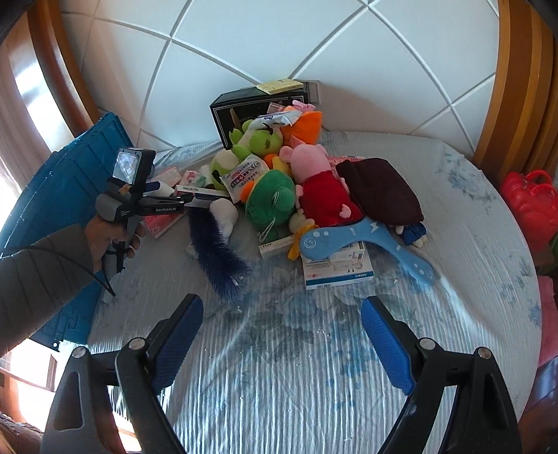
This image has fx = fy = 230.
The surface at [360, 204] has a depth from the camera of 41.4cm.
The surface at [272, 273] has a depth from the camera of 42.3cm.
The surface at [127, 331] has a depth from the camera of 37.8cm.
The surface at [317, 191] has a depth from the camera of 40.7cm.
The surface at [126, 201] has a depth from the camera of 28.8cm.
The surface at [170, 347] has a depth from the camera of 7.7cm.
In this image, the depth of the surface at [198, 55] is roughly 54.7cm.
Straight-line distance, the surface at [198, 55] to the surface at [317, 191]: 61.2cm.
